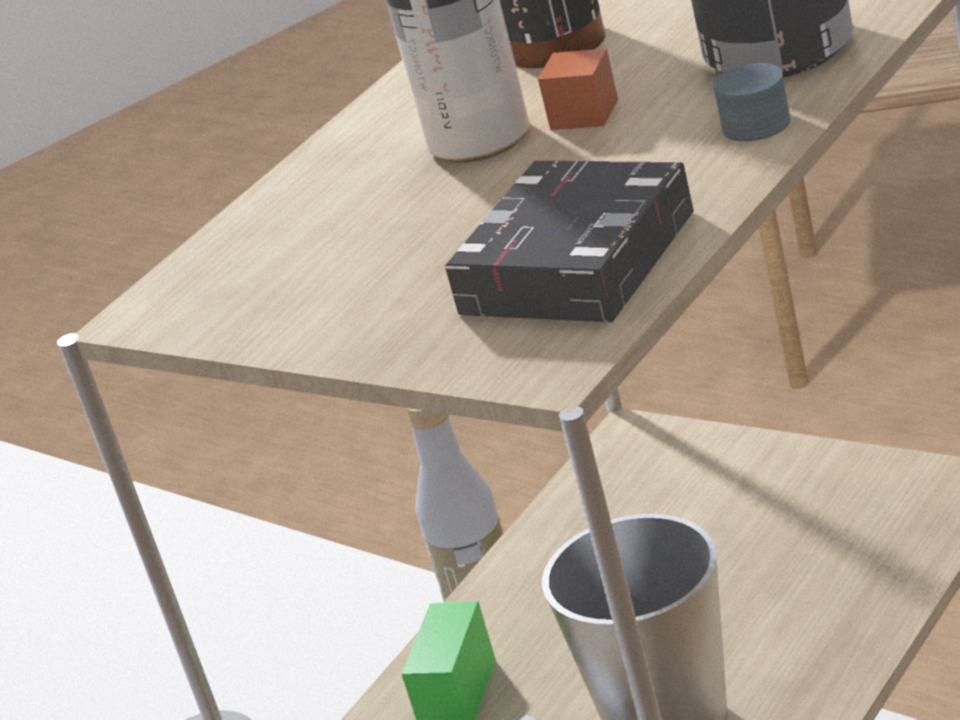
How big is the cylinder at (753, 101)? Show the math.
Actual size: about 3.2 cm
Opposite edges: (718, 109), (785, 95)
Size in pixels = sqrt((785 - 718)^2 + (109 - 95)^2) = 68 px
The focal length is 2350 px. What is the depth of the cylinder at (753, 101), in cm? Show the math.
Depth = focal length * actual size / size in pixels = 2350 * 3.2 / 68 = 110.6 cm
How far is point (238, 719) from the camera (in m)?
1.60
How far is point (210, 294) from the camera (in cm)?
110.5
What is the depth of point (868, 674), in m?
1.24
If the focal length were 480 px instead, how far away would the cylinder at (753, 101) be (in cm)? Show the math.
Depth = focal length * actual size / size in pixels = 480 * 3.2 / 68 = 22.6 cm
